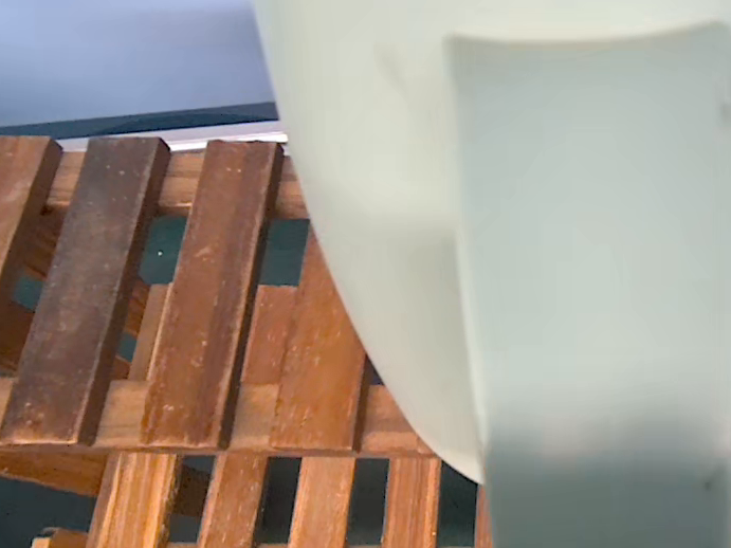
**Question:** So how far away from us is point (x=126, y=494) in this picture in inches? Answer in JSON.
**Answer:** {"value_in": 14.3}

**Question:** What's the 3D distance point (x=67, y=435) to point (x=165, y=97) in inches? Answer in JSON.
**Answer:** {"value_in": 12.9}

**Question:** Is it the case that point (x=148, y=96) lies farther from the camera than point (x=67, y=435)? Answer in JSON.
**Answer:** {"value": true}

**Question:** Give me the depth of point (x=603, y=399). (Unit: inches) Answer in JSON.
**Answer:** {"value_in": 2.6}

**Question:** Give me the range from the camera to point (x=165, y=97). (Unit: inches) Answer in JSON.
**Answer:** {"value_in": 20.9}

